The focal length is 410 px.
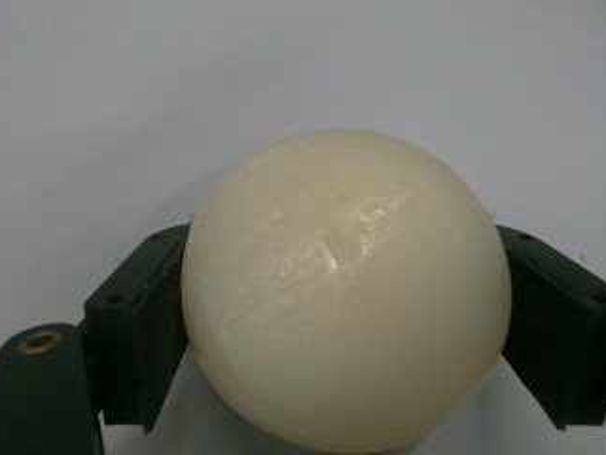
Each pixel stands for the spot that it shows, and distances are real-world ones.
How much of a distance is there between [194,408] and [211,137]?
0.078 m

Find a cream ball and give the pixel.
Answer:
(345, 292)

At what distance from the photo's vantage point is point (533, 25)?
0.155m

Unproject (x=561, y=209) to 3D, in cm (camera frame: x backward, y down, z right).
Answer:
(-12.4, -0.5, 7.7)

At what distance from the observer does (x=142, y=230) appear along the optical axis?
0.115 meters

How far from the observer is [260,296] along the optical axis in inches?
2.69

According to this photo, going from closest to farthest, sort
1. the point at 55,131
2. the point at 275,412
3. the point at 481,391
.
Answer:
1. the point at 275,412
2. the point at 481,391
3. the point at 55,131

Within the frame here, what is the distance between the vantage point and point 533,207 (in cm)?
12.4

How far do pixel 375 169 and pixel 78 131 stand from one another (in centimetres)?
10.0

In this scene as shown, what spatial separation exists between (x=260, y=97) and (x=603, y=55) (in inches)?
4.91

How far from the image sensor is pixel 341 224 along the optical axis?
7.0 cm

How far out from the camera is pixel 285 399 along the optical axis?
0.065 m

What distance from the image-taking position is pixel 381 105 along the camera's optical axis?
0.136 metres

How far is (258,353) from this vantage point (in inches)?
2.61

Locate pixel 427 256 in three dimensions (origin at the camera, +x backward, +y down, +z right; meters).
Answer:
(-0.070, 0.005, 0.021)

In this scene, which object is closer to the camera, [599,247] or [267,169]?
[267,169]

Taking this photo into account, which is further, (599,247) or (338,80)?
(338,80)

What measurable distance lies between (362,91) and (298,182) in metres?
0.076
